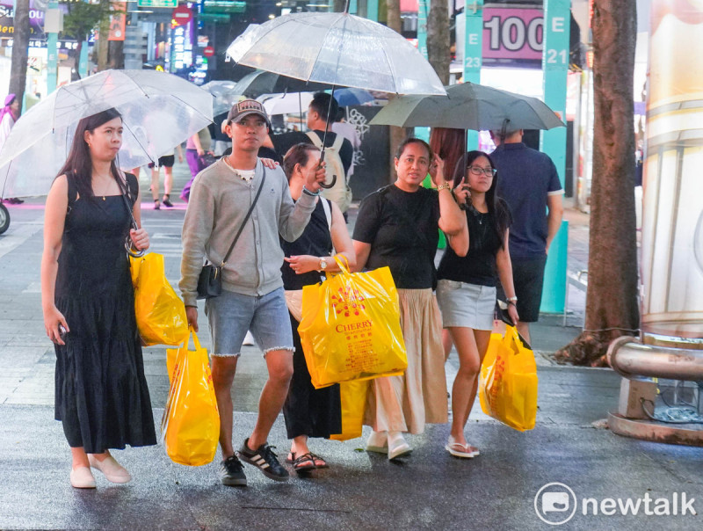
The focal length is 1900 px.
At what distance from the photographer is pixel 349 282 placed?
375 inches

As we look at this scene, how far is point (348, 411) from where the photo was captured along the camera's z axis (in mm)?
10503

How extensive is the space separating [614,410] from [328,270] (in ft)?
12.6

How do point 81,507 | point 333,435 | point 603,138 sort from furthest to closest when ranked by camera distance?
1. point 603,138
2. point 333,435
3. point 81,507

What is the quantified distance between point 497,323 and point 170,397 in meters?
3.86

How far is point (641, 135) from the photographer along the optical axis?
37709 mm

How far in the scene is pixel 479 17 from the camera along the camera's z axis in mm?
25742

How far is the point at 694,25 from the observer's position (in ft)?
37.0

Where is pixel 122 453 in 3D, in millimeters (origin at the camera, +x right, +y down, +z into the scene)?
(-1260, 1033, 10465)

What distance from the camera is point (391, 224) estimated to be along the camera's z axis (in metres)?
10.6

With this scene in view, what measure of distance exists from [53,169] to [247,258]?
124 cm

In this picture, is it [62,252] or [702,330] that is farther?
[702,330]

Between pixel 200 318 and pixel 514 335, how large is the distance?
7.93 meters

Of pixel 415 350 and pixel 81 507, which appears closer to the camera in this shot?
pixel 81 507

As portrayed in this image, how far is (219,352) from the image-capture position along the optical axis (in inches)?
365

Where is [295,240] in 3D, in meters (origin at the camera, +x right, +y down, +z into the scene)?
(-0.29, -0.13, 9.91)

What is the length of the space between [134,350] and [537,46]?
21.2 m

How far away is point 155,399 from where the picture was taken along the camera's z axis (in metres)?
12.6

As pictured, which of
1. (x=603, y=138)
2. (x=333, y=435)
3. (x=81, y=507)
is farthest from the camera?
(x=603, y=138)

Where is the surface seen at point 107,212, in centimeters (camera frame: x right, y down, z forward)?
(-117, -26, 912)

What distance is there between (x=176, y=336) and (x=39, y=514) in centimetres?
116

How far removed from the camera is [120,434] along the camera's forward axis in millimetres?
9181
